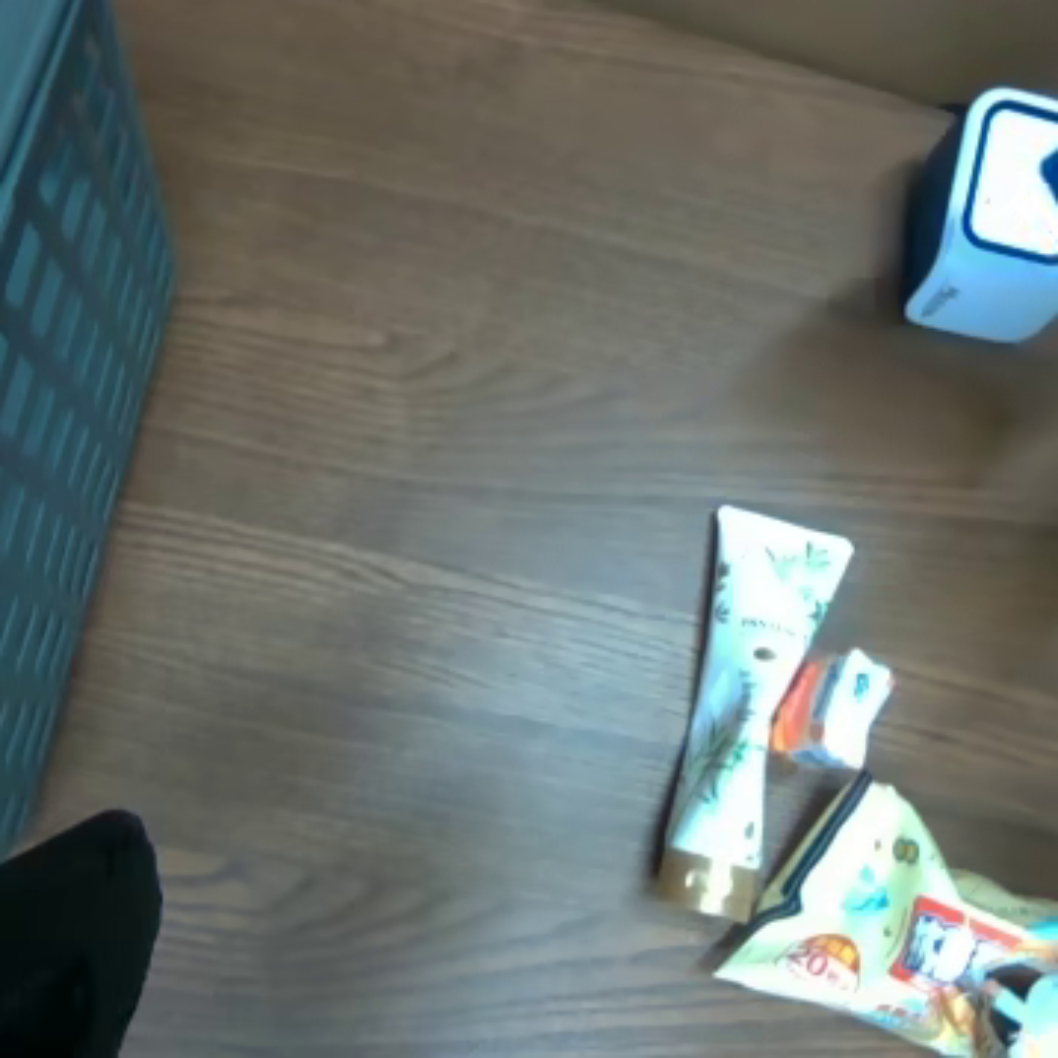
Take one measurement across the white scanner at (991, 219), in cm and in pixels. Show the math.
Actual size ≈ 14.1 cm
Edge pixels: (985, 338), (999, 90)
Size in the image = √((999 - 985)² + (338 - 90)²) = 248 px
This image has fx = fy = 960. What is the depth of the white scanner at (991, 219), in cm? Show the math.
Depth = focal length × actual size / size in the image = 960 × 14.1 / 248 = 54.6 cm
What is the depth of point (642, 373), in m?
0.561
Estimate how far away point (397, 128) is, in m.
0.562
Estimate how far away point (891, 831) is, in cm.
49.6
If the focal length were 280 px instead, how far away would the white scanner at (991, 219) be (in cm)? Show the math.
Depth = focal length × actual size / size in the image = 280 × 14.1 / 248 = 15.9 cm
